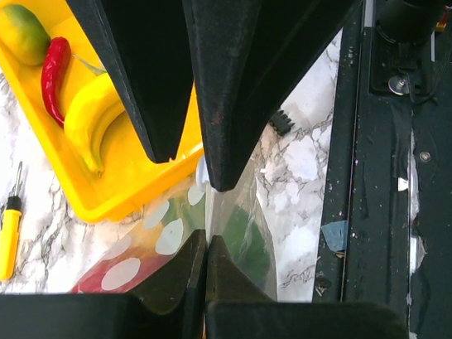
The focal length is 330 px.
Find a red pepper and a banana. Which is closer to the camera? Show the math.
Red pepper: pixel (58, 54), depth ≈ 44.4 cm
Banana: pixel (97, 105), depth ≈ 36.5 cm
Comparison: 36.5 < 44.4
Answer: banana
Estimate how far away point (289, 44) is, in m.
0.09
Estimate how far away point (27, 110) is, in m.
0.37
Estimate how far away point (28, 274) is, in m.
0.37
